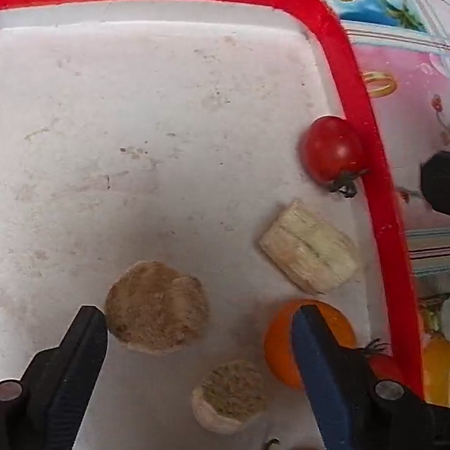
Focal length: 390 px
### If you start at the round tan chunk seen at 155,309 and move toward the red tomato seen at 332,157 in the picture, do you go down or up?
up

### Is the measured width of the round tan chunk below 60mm?
yes

### Imagine someone sliding the round tan chunk over to the red tomato seen at 332,157. Right or left, in the image?
right

